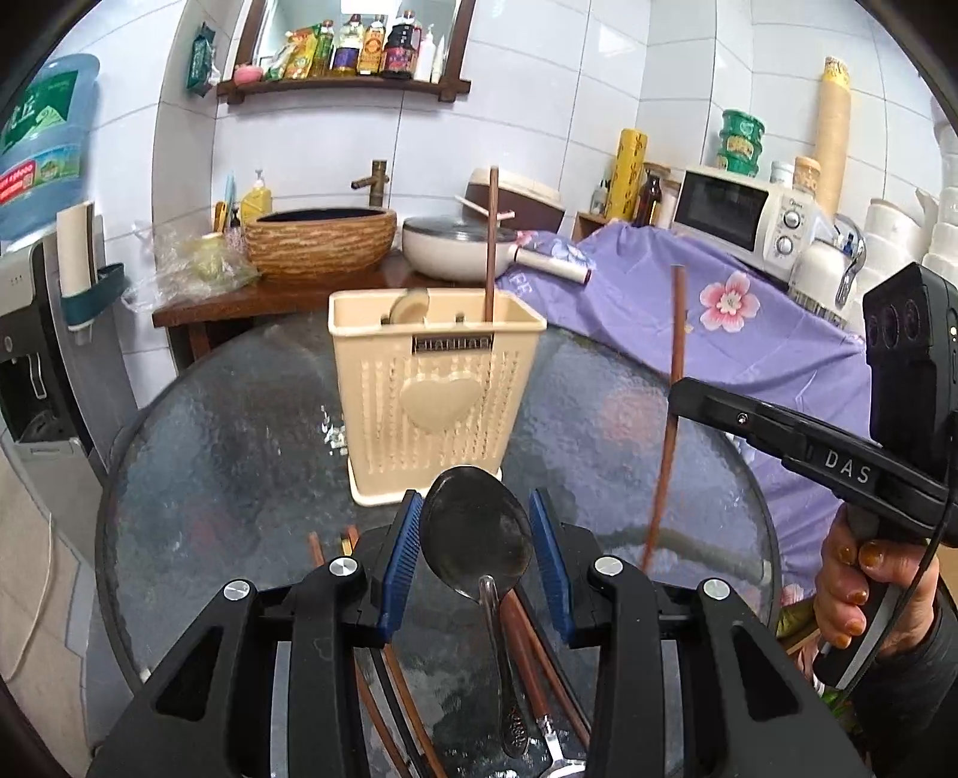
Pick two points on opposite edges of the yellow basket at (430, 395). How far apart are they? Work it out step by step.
True span ≈ 13.0 cm
Edge pixels: (341, 400), (528, 374)
Apparent span = √((528 - 341)² + (400 - 374)²) = 189 px
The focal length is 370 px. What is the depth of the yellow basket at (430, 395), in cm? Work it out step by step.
Depth = focal length × true span / apparent span = 370 × 13.0 / 189 = 25.4 cm
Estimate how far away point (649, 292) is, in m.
0.852
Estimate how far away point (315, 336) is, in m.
0.530
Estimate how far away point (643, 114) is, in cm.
99.1
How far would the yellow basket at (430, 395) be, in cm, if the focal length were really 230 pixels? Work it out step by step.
Depth = focal length × true span / apparent span = 230 × 13.0 / 189 = 15.8 cm
